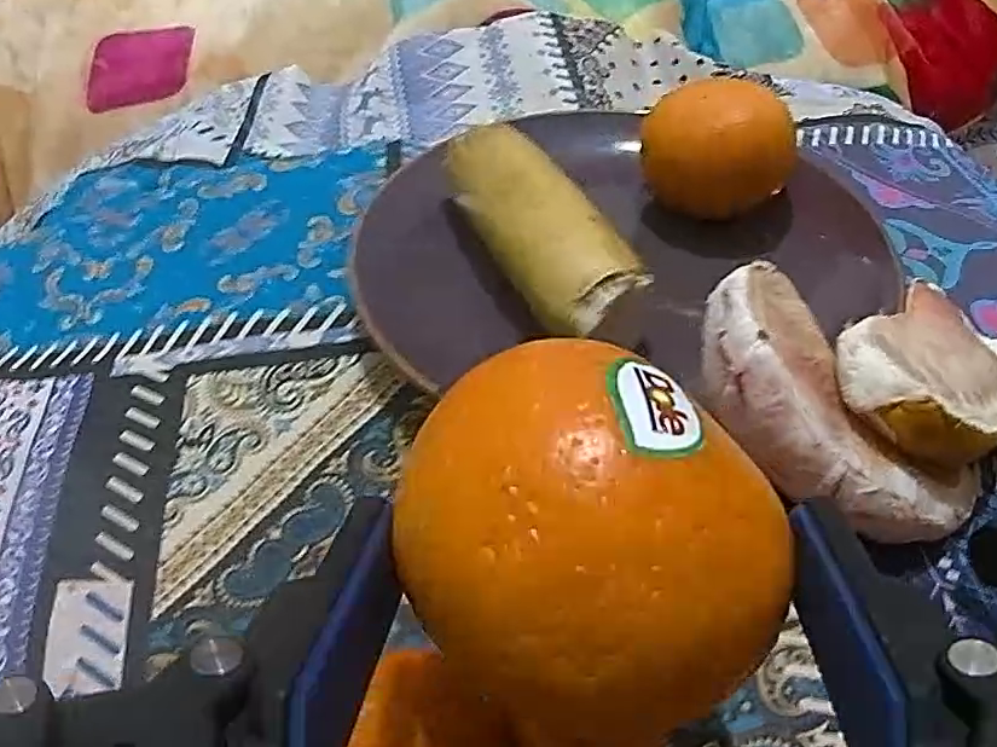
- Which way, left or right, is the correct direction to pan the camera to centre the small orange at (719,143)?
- Right.
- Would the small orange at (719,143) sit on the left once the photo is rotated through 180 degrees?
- Yes.
